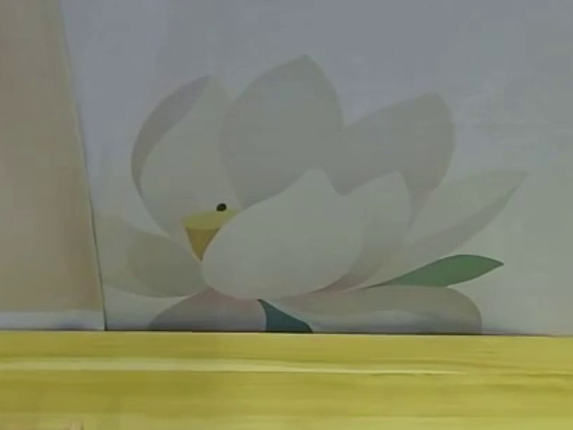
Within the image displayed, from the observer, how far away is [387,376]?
666 millimetres

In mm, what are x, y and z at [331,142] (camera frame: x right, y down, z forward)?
(38, -70, 612)

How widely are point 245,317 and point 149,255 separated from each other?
141 mm

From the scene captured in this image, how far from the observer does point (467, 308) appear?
749 millimetres

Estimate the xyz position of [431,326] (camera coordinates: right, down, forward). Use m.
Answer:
(0.159, 0.137, 0.750)

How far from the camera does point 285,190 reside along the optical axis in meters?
0.635

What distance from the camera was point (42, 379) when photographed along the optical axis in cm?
60.6

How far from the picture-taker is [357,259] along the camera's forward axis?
2.266 feet

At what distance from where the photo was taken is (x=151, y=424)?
0.574 metres

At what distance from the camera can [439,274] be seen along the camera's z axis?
721mm

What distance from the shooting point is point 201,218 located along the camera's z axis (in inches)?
25.19

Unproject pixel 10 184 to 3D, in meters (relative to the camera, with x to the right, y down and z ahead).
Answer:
(-0.243, -0.031, 0.568)

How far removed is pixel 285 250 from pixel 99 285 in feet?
0.636

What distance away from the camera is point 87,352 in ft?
2.143
